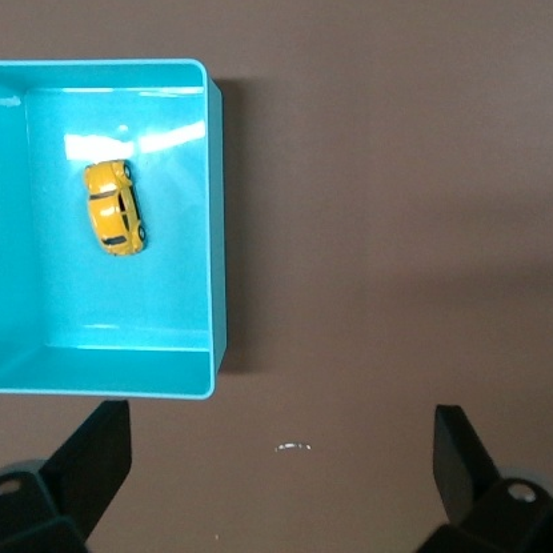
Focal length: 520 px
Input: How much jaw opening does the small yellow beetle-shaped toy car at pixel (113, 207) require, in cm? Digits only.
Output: 4.8
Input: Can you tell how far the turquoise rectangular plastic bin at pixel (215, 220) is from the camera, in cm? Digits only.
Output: 52.6
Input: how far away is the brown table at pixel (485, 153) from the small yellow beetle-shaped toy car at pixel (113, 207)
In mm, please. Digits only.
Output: 403
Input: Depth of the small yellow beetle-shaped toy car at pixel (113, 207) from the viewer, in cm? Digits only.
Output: 54.7
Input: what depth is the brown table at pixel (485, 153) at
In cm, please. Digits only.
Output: 55.8
